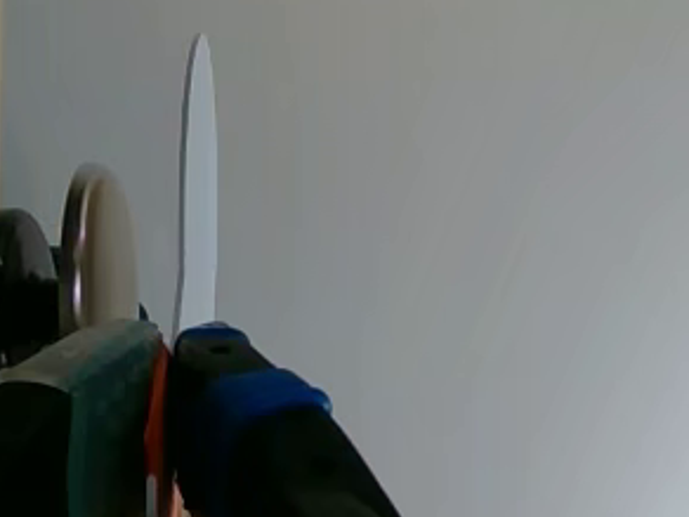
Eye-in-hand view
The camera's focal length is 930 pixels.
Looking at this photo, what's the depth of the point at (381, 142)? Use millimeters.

1097 millimeters

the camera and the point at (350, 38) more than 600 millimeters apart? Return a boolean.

true

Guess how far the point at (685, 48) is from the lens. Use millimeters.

1105 millimeters

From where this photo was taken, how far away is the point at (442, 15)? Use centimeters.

105.3 centimeters

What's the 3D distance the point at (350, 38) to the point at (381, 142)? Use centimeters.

12.4 centimeters

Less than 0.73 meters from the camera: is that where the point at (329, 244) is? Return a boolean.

false

